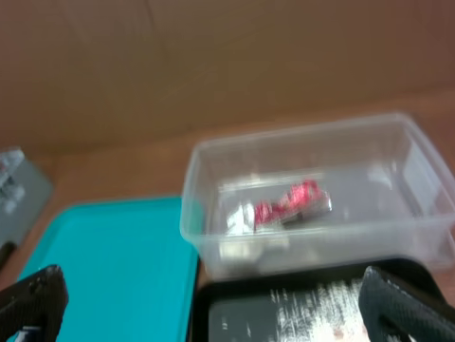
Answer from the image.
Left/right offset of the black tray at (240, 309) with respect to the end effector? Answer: right: 3.5 centimetres
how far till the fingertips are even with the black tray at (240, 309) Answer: 21.2 centimetres
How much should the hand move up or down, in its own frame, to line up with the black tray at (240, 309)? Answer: down: 25.4 centimetres
